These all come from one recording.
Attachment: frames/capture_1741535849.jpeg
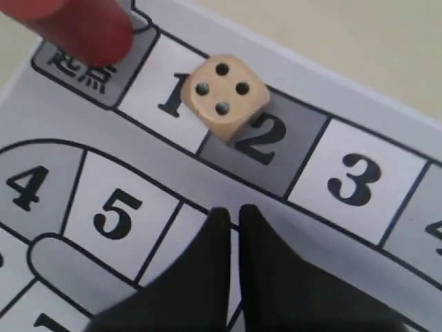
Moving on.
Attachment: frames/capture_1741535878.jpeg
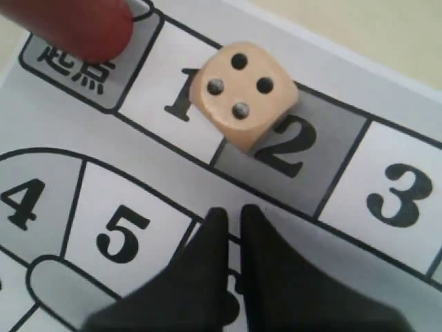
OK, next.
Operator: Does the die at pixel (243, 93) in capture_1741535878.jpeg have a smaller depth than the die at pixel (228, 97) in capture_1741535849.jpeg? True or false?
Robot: true
